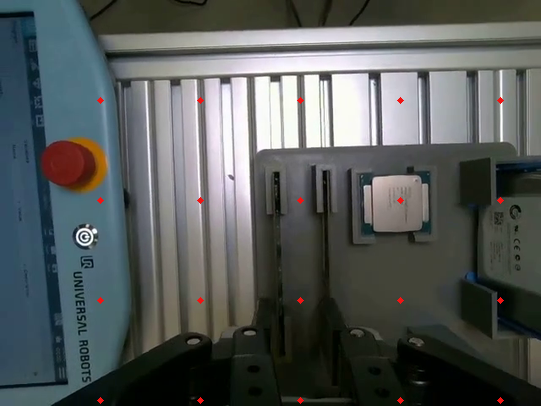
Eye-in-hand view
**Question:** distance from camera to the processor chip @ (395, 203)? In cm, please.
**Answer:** In camera coordinates, the processor chip @ (395, 203) has a depth of 24.7 cm.

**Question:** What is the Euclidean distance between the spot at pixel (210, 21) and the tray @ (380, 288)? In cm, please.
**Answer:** A string stretched from the spot at pixel (210, 21) to the tray @ (380, 288) would measure 111.5 cm.

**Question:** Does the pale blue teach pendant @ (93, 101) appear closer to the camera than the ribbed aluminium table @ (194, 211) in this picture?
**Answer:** yes

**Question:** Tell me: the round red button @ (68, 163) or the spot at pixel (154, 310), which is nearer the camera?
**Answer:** Out of the round red button @ (68, 163) and the spot at pixel (154, 310), closest to the camera is the round red button @ (68, 163).

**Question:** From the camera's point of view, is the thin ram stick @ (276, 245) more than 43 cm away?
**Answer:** no

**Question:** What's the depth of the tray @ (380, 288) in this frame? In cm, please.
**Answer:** The camera sees the tray @ (380, 288) at a depth of 26.3 cm.

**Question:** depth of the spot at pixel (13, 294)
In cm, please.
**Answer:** The camera is separated from the spot at pixel (13, 294) by 23.7 cm.

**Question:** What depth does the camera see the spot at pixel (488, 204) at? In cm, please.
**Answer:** The camera sees the spot at pixel (488, 204) at a depth of 22.7 cm.

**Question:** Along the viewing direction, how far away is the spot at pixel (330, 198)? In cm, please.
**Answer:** In camera coordinates, the spot at pixel (330, 198) has a depth of 23.8 cm.

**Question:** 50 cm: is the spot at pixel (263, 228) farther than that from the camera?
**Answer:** no

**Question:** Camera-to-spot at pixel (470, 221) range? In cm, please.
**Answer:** The image puts the spot at pixel (470, 221) at a depth of 26.1 cm.

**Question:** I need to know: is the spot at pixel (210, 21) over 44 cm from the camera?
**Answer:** yes

